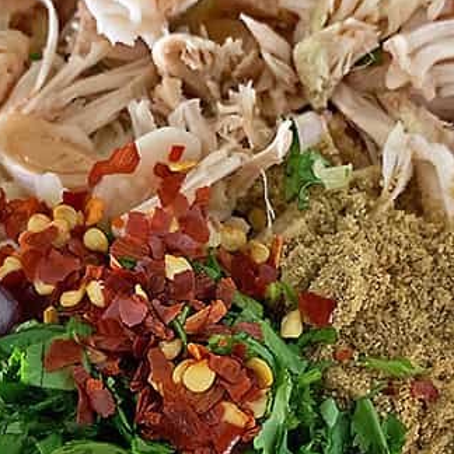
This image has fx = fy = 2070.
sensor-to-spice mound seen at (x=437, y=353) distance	0.345 meters
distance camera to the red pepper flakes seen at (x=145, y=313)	0.333 meters
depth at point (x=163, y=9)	0.366 meters
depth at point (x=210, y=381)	0.328 meters
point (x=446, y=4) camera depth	0.373 meters
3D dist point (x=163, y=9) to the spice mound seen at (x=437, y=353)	0.079 meters
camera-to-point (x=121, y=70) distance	0.370 meters
